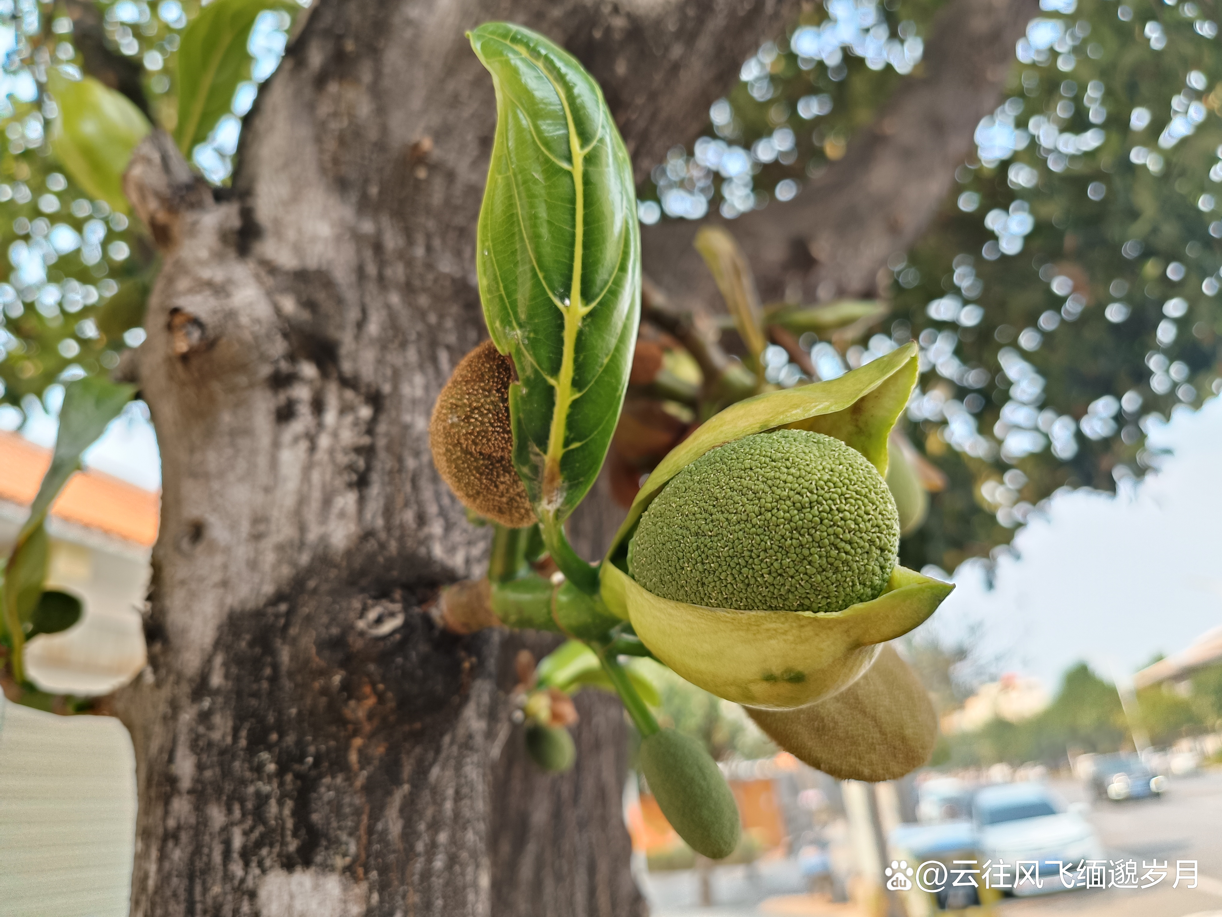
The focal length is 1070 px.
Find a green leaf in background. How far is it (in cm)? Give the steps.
Pixel: (558, 267)
Endpoints: (539, 37), (564, 565)
Span in pixels = √((564 - 539)² + (565 - 37)²) = 529 px
Actual span ≈ 10.5 cm
Depth = focal length × actual span / span in pixels = 1070 × 10.5 / 529 = 21.2 cm
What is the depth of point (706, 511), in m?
0.193
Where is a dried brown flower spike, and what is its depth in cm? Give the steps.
Pixel: (480, 439)
Endpoints: (468, 353), (493, 520)
Span in pixels = √((493 - 468)² + (520 - 353)²) = 169 px
Actual span ≈ 3.6 cm
Depth = focal length × actual span / span in pixels = 1070 × 3.6 / 169 = 22.8 cm
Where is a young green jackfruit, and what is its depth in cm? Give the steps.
Pixel: (770, 527)
Endpoints: (631, 544), (897, 515)
Span in pixels = √((897 - 631)² + (544 - 515)²) = 268 px
Actual span ≈ 4.7 cm
Depth = focal length × actual span / span in pixels = 1070 × 4.7 / 268 = 18.8 cm
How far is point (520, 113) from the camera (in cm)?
20.6
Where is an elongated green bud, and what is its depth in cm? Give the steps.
Pixel: (691, 792)
Endpoints: (655, 732), (728, 855)
Span in pixels = √((728 - 655)² + (855 - 732)²) = 143 px
Actual span ≈ 3.2 cm
Depth = focal length × actual span / span in pixels = 1070 × 3.2 / 143 = 23.9 cm
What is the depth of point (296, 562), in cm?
30.4
